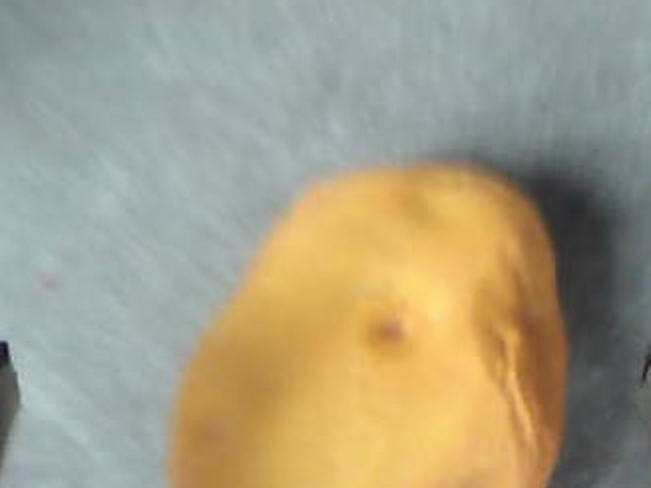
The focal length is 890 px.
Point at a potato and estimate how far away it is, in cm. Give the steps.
Position in the image: (371, 407)
Edges: (176, 420), (562, 420)
Size in pixels = 562 − 176 = 386 px
Real size ≈ 6.1 cm
Depth = focal length × real size / size in pixels = 890 × 6.1 / 386 = 14.1 cm
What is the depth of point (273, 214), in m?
0.198
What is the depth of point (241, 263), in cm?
19.7
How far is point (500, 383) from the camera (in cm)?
13.1
